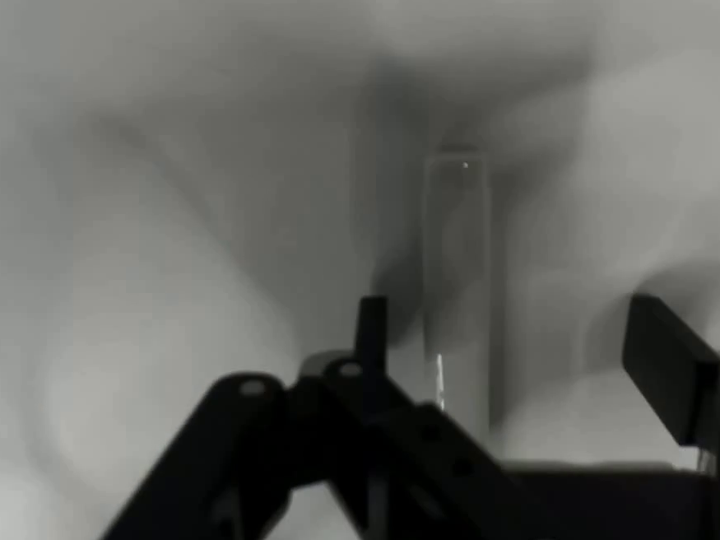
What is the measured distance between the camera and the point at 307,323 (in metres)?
0.166

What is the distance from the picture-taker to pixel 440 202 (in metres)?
0.146

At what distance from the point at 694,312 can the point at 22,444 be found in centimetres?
19.5

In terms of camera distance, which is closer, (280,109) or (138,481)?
(280,109)

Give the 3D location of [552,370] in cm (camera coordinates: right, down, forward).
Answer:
(5.3, 2.8, 16.2)

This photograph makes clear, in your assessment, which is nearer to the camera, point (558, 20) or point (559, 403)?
point (558, 20)

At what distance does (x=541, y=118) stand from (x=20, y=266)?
14.2cm

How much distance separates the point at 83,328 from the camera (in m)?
0.173

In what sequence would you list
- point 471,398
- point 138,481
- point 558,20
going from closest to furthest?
point 558,20 → point 471,398 → point 138,481

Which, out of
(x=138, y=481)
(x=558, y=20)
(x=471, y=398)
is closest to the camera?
(x=558, y=20)

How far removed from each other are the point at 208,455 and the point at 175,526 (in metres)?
0.014

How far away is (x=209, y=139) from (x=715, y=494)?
0.129 m

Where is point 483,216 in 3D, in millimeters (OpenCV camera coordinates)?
(30, -13, 146)

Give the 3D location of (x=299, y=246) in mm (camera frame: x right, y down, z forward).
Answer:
(-16, -6, 159)

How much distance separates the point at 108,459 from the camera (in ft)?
0.608

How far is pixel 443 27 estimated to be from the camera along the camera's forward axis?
5.48 inches

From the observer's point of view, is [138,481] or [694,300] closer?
[694,300]

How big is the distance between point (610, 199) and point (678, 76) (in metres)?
0.032

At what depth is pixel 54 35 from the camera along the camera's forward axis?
149 millimetres

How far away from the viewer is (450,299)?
0.151 m

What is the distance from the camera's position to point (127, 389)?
178 millimetres

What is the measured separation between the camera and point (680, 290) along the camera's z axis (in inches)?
5.99

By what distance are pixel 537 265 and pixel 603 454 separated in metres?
0.060
